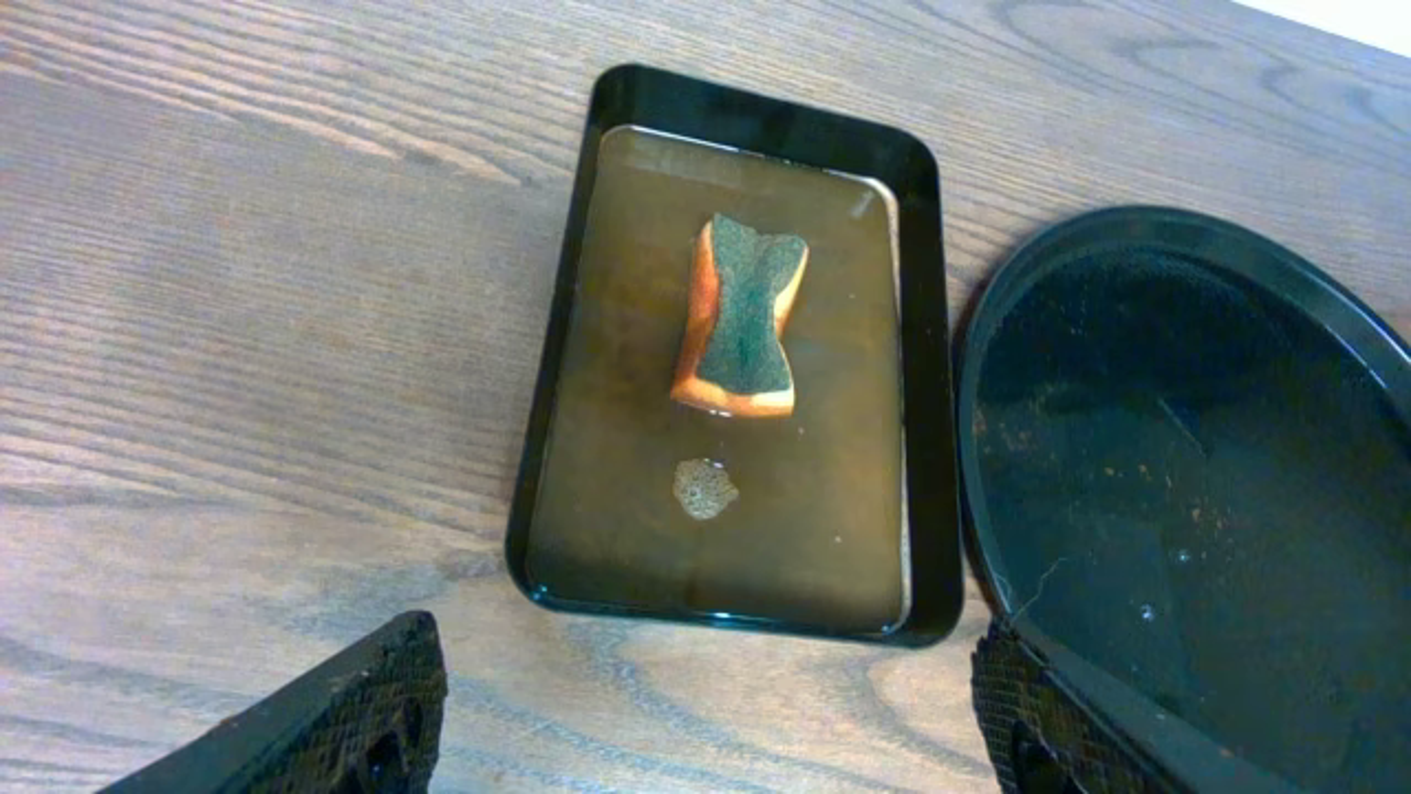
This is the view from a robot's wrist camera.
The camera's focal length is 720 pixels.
Give your best guess for how wide the small rectangular tray is. Answer in centimetres. Round it.
=> 19 cm.
From where this photo was taken, how far away is the small rectangular tray? Answer in centimetres. Round it.
=> 37 cm.
